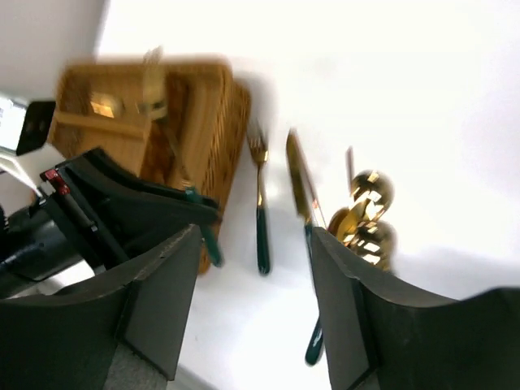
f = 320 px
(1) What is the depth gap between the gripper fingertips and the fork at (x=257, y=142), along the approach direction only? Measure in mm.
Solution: Around 237 mm forward.
